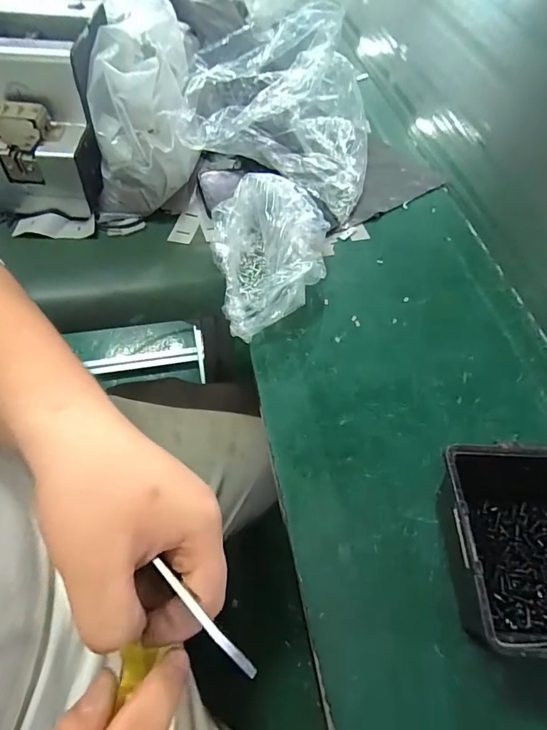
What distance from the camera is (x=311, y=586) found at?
1.024 feet

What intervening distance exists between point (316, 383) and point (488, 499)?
0.16 meters

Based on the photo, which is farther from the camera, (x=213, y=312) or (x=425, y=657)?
(x=213, y=312)

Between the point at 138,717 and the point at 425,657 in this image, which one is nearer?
the point at 138,717

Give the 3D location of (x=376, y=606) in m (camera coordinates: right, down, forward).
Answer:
(0.068, 0.160, 0.306)

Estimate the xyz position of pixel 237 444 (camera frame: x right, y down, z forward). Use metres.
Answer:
(-0.045, 0.095, 0.539)

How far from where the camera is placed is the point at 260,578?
3.185ft

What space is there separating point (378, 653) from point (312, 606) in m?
0.05

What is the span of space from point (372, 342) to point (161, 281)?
0.22m

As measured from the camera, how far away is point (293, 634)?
0.91 metres

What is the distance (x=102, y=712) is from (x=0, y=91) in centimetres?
51.2

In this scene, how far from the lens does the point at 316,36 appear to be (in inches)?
18.07

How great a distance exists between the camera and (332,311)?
0.45 metres

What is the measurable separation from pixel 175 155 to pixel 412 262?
0.28 meters

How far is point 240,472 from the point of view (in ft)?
1.75

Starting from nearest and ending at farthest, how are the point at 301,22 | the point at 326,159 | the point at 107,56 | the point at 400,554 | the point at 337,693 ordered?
the point at 337,693
the point at 400,554
the point at 107,56
the point at 301,22
the point at 326,159

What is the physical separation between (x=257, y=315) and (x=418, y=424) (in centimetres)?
16.7

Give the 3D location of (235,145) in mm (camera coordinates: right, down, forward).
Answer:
(-42, -236, 466)

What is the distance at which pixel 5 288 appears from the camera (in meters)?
0.29

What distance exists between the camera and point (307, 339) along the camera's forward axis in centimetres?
42.1

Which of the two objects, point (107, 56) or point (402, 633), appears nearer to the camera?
point (402, 633)

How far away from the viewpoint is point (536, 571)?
322 millimetres

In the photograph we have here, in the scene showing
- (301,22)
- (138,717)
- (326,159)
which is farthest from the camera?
(326,159)
